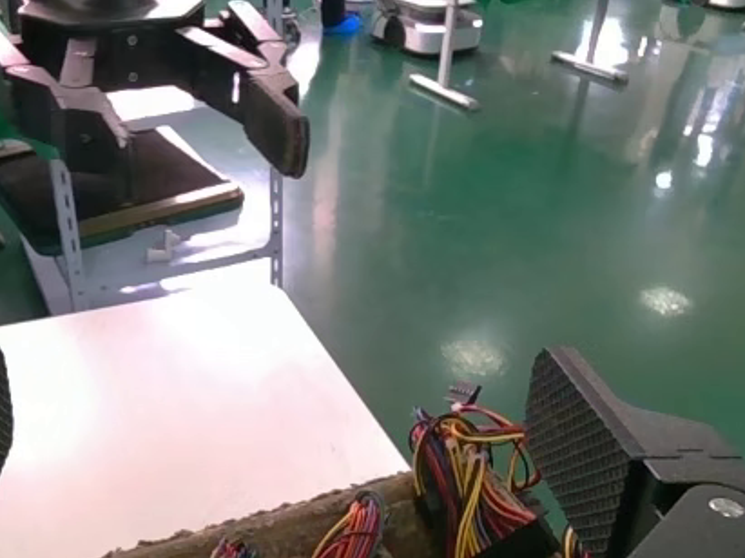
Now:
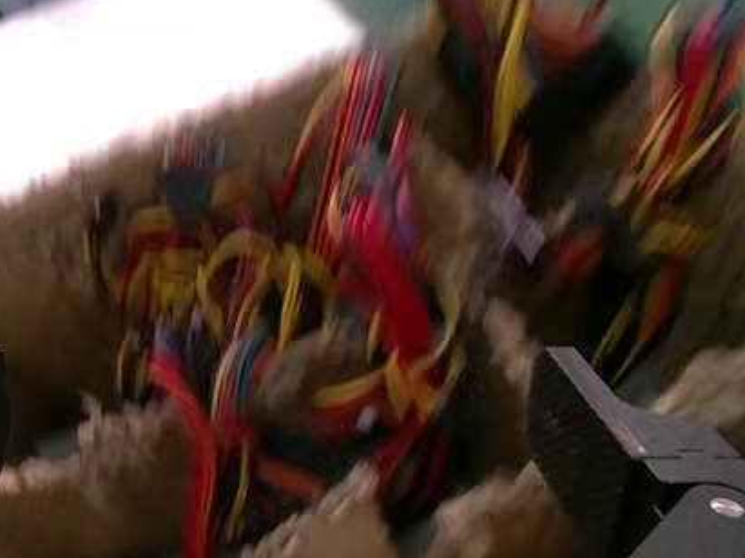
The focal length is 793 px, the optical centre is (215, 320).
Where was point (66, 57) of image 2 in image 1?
[102, 361]
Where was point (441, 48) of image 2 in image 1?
[418, 498]
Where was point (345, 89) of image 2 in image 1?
[348, 528]
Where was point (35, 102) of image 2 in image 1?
[69, 397]
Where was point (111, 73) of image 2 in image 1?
[139, 385]
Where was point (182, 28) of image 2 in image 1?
[204, 357]
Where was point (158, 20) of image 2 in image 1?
[185, 346]
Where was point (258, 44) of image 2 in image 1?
[267, 386]
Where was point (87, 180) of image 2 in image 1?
out of view
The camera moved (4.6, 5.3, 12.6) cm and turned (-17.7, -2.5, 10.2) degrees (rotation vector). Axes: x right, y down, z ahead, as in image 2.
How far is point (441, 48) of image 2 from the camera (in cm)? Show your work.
In image 1: (418, 498)
Lens distortion: small
Corrected for the turn = (418, 498) rotated by (17.7, 2.5, -10.2) degrees = (459, 210)
Disparity in y = 210 − 48 = 162 px
Pixels from centre = 210 − 320 = -110 px
Depth = (focal length × move down − pixels from centre × move ahead) ÷ disparity = (793 × 5.3 − (-110) × 12.6) ÷ 162 = (4202.9 − (-1386)) ÷ 162 = 5588.9 ÷ 162 = 34.5 cm
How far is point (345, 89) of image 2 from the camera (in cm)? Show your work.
In image 1: (348, 528)
Lens distortion: small
Corrected for the turn = (348, 528) rotated by (17.7, 2.5, -10.2) degrees = (392, 251)
Disparity in y = 251 − 89 = 162 px
Pixels from centre = 251 − 320 = -69 px
Depth = (focal length × move down − pixels from centre × move ahead) ÷ disparity = (793 × 5.3 − (-69) × 12.6) ÷ 162 = (4202.9 − (-869.4)) ÷ 162 = 5072.3 ÷ 162 = 31.3 cm
